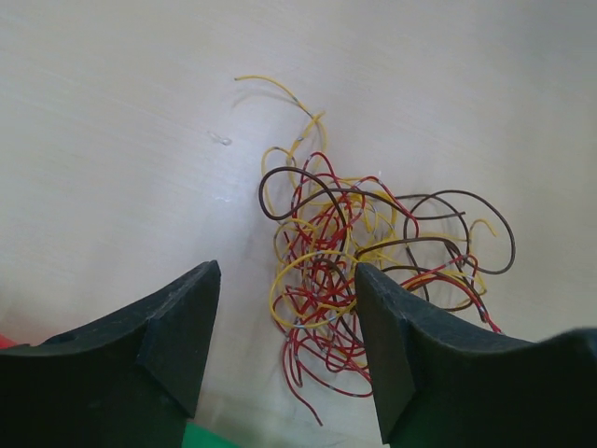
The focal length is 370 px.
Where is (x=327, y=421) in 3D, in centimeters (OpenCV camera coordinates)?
(1.5, 11.1, 21.0)

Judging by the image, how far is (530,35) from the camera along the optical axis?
0.303 m

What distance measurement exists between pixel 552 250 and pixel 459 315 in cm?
9.5

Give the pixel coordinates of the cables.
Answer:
(341, 275)

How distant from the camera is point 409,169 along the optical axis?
0.253 metres

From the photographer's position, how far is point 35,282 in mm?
190

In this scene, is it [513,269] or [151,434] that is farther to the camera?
[513,269]

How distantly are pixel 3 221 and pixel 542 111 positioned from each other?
0.376 m

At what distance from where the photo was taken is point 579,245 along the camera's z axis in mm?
273

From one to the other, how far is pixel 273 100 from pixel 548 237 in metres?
0.223

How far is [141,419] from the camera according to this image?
0.249ft

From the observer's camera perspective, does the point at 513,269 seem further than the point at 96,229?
Yes

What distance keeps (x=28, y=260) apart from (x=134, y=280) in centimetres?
5.4

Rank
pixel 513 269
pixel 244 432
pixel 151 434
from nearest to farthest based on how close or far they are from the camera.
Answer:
pixel 151 434 → pixel 244 432 → pixel 513 269

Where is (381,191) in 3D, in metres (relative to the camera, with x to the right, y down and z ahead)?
(0.053, -0.025, 0.241)

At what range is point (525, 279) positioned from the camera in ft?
0.844

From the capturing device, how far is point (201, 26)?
0.237m

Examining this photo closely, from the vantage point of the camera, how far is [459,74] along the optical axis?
27.8cm
